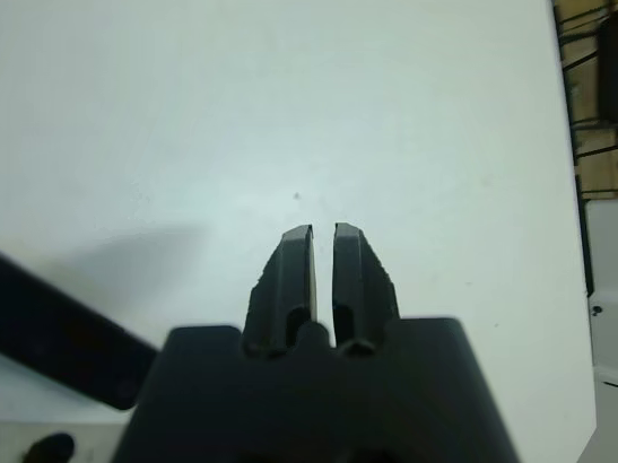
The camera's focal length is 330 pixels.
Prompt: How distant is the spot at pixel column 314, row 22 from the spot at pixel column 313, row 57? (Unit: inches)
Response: 0.9 inches

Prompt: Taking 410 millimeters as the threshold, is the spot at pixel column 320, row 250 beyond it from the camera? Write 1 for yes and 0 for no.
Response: 0

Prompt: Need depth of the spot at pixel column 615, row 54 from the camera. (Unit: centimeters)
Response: 149.9 centimeters

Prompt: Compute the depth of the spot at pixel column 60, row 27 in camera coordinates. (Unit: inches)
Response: 5.6 inches

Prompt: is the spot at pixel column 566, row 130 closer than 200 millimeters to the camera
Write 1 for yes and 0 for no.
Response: 0

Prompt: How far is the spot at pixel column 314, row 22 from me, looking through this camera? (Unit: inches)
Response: 8.3 inches

